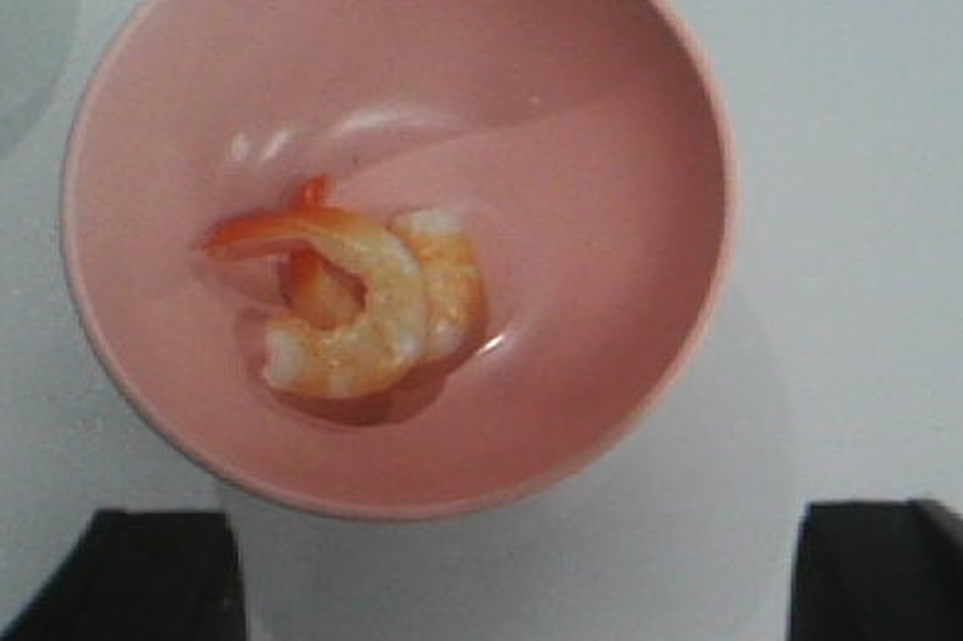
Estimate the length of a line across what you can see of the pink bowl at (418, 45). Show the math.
Physical span ≈ 13.6 cm
Edge pixels: (62, 203), (730, 203)
Span in the image = 730 - 62 = 668 px
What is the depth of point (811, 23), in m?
0.323
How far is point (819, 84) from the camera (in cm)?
31.7
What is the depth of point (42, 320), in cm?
29.8
